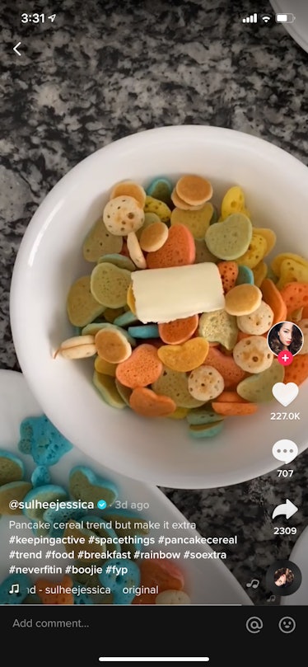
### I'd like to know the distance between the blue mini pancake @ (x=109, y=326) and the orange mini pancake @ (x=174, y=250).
49 mm

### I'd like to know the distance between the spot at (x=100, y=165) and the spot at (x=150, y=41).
68 mm

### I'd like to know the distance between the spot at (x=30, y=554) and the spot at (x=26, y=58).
239 mm

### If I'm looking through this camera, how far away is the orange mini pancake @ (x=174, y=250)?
461 mm

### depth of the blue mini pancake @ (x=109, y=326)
466 mm

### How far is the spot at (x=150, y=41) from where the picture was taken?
462 mm

